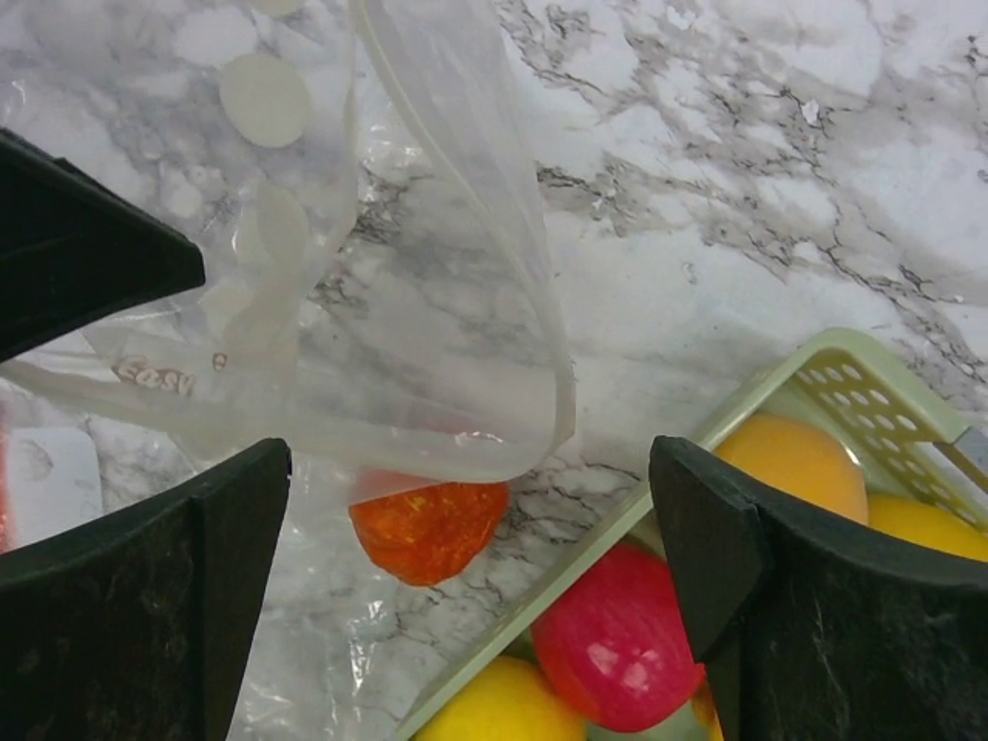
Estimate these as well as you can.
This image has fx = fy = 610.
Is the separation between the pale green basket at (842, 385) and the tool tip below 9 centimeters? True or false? False
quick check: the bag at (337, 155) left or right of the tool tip left
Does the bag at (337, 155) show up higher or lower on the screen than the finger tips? Higher
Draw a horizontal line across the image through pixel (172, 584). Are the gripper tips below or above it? Above
